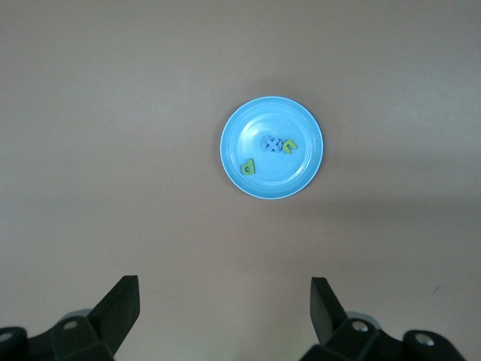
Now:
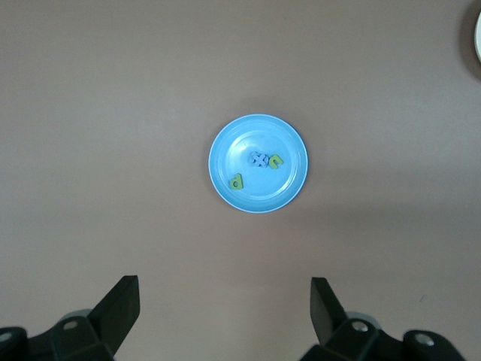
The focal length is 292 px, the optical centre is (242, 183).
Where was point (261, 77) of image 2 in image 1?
[276, 57]
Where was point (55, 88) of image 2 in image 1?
[63, 67]
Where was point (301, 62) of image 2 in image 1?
[319, 41]
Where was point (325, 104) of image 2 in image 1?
[343, 87]
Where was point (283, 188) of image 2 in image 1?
[297, 174]
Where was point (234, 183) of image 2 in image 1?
[246, 168]
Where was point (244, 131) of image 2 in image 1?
[257, 114]
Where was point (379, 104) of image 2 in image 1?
[401, 87]
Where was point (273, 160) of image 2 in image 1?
[286, 145]
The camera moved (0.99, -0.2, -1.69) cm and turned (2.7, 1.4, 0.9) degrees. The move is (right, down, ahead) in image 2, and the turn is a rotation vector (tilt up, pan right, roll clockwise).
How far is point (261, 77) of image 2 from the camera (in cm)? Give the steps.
Match in image 1: (276, 57)
Lens distortion: small
With the camera's turn undone = (276, 57) rotated by (-2.7, -1.4, -0.9) degrees = (266, 73)
Disparity in x = 266 - 261 = 5 px, too small to triangulate
Depth by eye ≈ 58.7 cm
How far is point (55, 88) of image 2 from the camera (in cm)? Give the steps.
Match in image 1: (63, 67)
Lens distortion: small
With the camera's turn undone = (63, 67) rotated by (-2.7, -1.4, -0.9) degrees = (55, 84)
Disparity in y = 84 - 88 = -4 px, too small to triangulate
Depth by eye ≈ 61.3 cm
